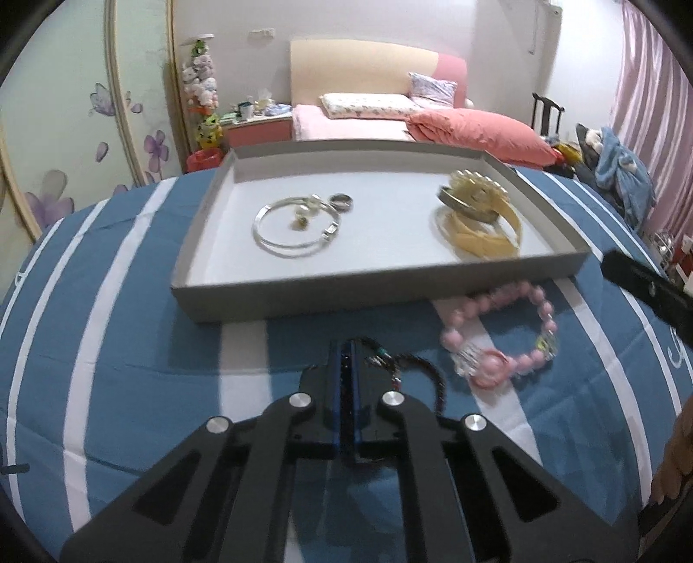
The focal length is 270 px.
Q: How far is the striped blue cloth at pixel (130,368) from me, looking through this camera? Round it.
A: about 12 cm
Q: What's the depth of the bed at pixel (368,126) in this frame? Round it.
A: about 137 cm
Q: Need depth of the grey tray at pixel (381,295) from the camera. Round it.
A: about 15 cm
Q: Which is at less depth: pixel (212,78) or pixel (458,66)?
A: pixel (212,78)
